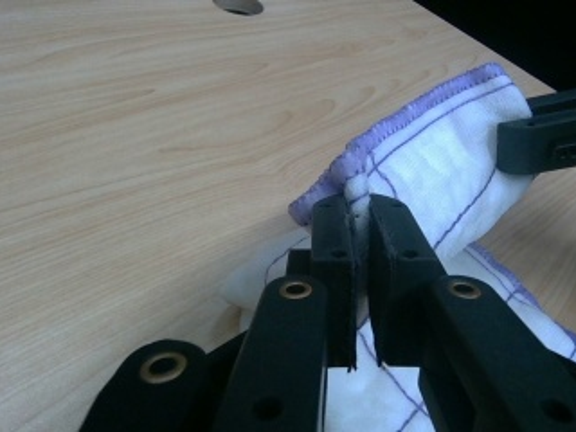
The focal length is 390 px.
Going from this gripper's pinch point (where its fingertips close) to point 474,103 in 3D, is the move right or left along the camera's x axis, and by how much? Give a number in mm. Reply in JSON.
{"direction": "right", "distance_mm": 54}

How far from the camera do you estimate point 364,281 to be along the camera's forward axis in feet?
0.313

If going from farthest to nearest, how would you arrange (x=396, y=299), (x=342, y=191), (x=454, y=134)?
1. (x=454, y=134)
2. (x=342, y=191)
3. (x=396, y=299)

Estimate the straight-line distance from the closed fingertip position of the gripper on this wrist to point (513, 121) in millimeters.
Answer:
91

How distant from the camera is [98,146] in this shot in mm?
229

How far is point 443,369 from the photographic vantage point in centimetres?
6.5

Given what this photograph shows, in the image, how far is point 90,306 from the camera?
0.555 feet

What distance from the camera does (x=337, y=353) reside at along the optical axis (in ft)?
0.263

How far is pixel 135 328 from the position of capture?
16.7cm

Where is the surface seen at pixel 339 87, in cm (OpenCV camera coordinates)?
(4.3, -10.7, 32.0)

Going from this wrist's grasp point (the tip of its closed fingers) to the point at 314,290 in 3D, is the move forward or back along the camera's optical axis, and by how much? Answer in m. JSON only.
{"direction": "back", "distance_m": 0.040}

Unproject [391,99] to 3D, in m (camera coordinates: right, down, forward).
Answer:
(0.088, -0.098, 0.323)

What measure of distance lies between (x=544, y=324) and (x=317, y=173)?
0.497 feet

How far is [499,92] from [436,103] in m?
0.031

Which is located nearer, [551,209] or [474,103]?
[474,103]

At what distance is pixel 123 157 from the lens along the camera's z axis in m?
0.227

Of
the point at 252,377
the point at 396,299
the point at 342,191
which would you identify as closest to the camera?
the point at 252,377

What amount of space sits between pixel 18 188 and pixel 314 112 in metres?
0.186

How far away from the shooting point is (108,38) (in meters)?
0.302

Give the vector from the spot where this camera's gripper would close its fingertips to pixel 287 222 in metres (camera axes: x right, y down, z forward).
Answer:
(-0.020, -0.003, 0.105)

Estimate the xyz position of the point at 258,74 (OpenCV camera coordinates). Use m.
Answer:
(-0.023, -0.111, 0.309)

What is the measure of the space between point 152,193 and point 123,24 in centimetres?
18.6

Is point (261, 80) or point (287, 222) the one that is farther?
point (261, 80)

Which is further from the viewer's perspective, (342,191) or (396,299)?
(342,191)

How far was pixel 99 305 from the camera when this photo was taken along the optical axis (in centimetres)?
17.1

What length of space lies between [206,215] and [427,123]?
124 millimetres

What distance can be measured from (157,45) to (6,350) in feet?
0.785
